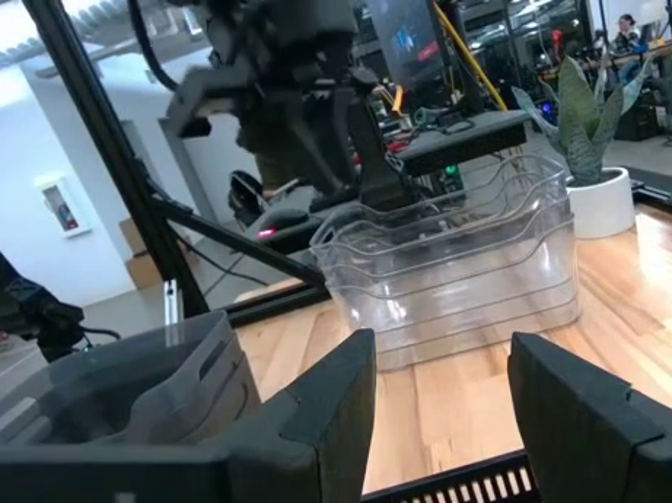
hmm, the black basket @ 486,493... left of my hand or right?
right
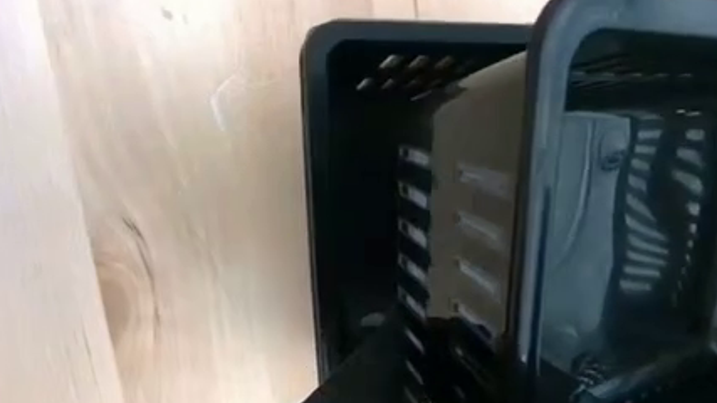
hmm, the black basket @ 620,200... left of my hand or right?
right
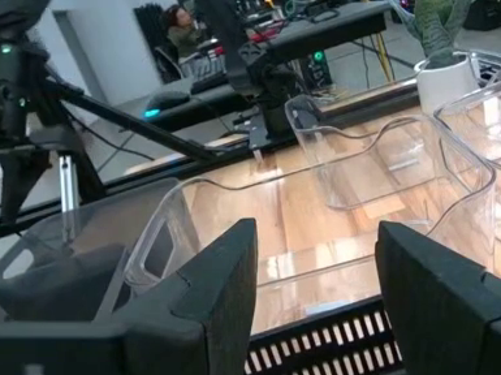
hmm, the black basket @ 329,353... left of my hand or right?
right
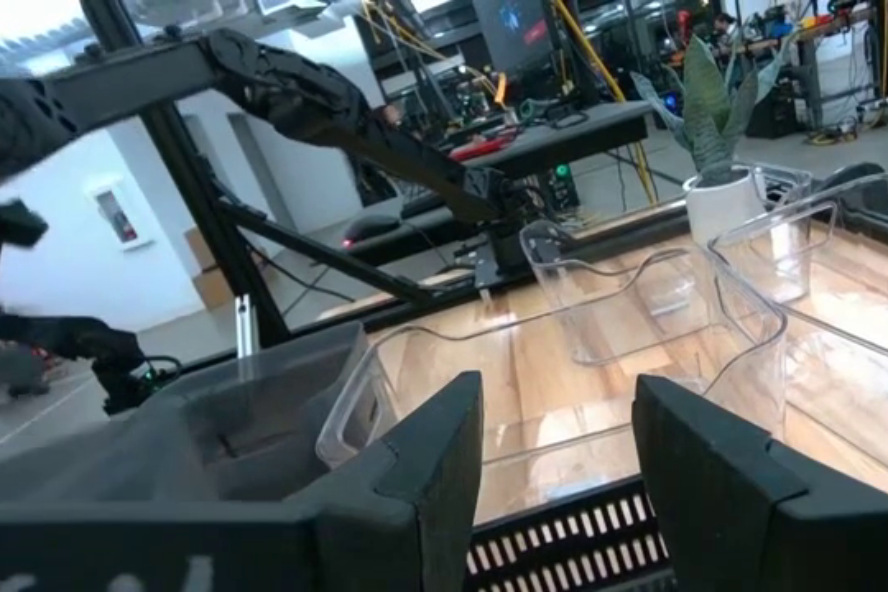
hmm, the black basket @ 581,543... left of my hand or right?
right
